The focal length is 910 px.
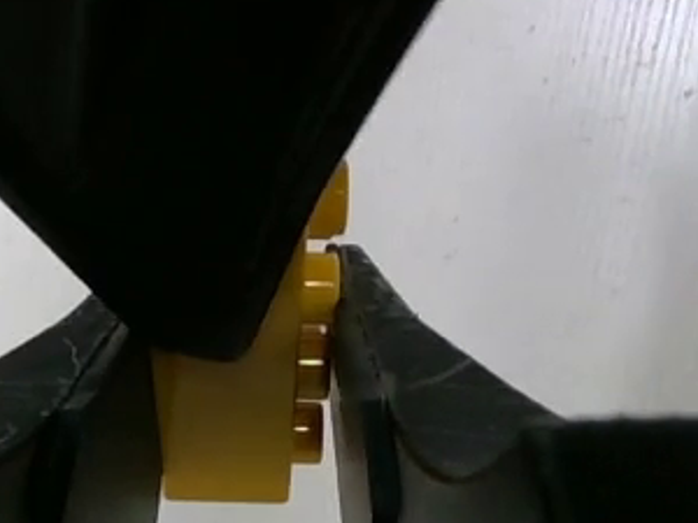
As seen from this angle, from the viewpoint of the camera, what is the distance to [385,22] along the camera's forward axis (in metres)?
0.07

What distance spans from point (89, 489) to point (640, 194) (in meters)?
0.29

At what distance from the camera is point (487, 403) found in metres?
0.09

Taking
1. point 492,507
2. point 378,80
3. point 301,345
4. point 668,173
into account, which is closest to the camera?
point 492,507

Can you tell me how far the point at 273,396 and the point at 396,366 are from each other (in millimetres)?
40

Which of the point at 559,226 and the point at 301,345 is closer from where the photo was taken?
the point at 301,345

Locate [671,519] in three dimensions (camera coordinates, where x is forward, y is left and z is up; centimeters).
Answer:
(3.4, -1.1, -0.9)

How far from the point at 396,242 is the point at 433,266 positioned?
0.062ft

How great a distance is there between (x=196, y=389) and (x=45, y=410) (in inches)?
1.88

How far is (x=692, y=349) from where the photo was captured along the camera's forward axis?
0.33 meters

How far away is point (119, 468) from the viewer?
102 millimetres

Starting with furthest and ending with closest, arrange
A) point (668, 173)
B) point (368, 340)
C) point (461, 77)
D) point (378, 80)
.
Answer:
point (461, 77) > point (668, 173) > point (368, 340) > point (378, 80)

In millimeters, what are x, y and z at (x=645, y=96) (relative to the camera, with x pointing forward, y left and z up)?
(340, -109, 61)

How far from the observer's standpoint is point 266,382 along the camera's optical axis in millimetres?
128

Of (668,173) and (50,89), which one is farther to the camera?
(668,173)

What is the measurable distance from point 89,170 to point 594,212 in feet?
0.94

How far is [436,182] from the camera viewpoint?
0.37 metres

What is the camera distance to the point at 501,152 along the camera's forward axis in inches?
14.28

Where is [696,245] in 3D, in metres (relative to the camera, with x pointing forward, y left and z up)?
(0.331, -0.122, 0.006)

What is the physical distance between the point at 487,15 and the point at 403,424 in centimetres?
31.4

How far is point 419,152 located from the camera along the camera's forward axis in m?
0.38

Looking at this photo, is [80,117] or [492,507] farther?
[80,117]

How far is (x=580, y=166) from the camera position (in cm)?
35.0
